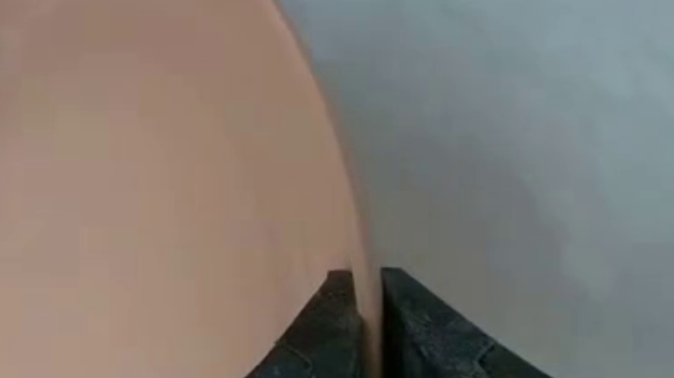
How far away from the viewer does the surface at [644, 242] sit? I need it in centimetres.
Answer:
About 17.3 cm
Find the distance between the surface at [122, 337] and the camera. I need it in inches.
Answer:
About 6.1 in
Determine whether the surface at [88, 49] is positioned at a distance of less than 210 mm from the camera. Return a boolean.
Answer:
True
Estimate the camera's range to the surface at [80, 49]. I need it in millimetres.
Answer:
About 153 mm
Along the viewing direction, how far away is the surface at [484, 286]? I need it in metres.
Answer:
About 0.191 m
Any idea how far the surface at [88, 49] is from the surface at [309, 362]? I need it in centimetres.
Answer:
About 11.8 cm
